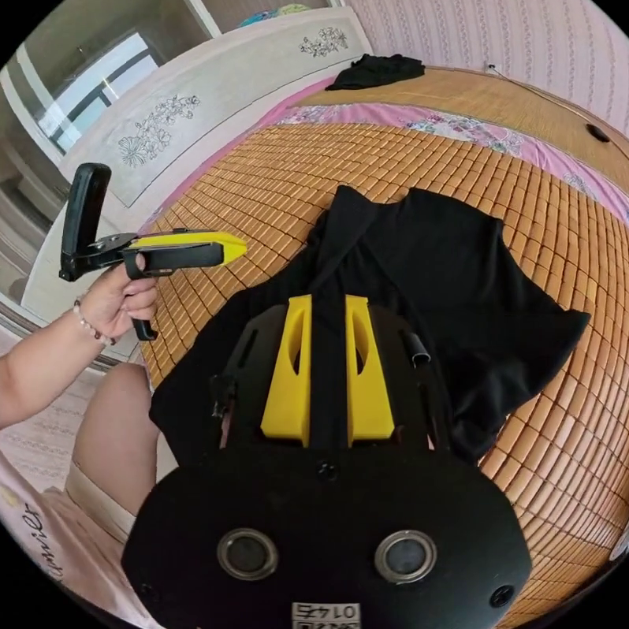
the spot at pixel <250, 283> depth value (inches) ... 13.7
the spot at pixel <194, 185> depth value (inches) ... 26.0
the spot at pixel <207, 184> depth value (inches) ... 24.1
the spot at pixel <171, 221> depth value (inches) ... 23.6
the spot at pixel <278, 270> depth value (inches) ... 13.2
